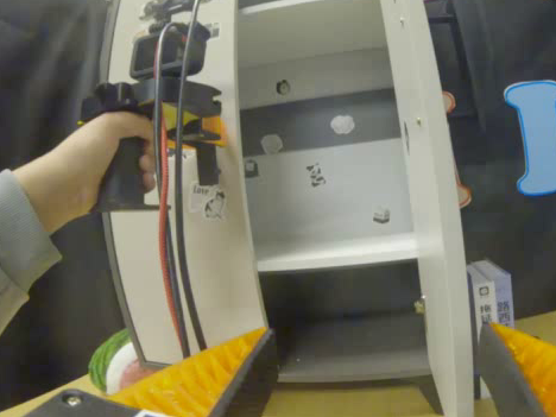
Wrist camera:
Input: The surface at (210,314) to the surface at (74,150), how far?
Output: 309mm
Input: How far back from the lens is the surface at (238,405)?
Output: 111mm
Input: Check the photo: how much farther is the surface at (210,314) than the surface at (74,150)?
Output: 211mm
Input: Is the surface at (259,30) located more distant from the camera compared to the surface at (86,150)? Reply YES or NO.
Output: YES
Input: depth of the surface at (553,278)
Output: 695mm
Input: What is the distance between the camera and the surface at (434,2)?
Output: 686mm
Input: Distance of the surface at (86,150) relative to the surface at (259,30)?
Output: 460mm
